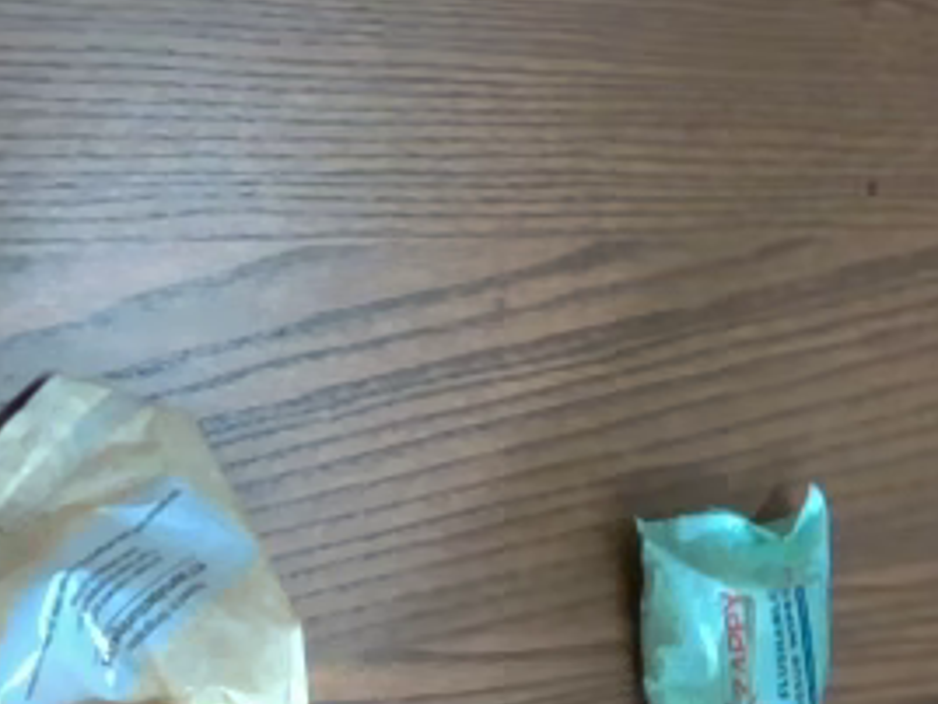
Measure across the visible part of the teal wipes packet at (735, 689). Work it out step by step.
Real size ~ 5.4 cm
Endpoints: (649, 699), (823, 680)
Size in the image = sqrt((823 - 649)**2 + (699 - 680)**2) = 175 px
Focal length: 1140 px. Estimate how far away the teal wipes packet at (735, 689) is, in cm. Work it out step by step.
Depth = focal length * real size / size in the image = 1140 * 5.4 / 175 = 35.2 cm
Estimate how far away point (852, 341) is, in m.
0.400
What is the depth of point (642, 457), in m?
0.370
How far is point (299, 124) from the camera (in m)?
0.319
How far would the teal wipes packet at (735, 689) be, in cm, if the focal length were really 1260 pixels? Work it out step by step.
Depth = focal length * real size / size in the image = 1260 * 5.4 / 175 = 38.9 cm
